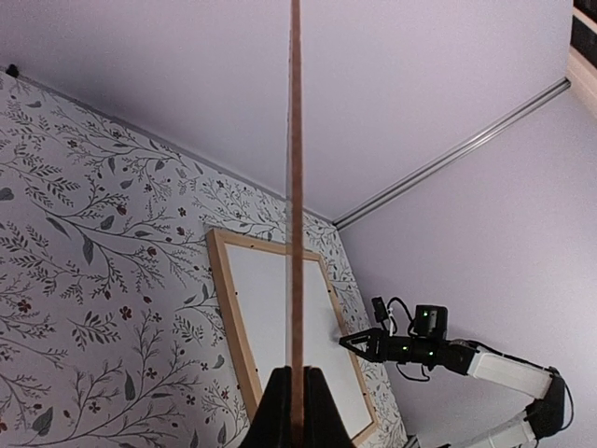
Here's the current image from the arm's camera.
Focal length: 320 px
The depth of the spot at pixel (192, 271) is 18.3in.
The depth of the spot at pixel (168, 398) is 12.6in.
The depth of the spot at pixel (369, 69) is 22.4in.
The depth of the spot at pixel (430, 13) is 18.7in.
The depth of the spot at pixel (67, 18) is 12.2in.
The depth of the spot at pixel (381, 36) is 19.9in.
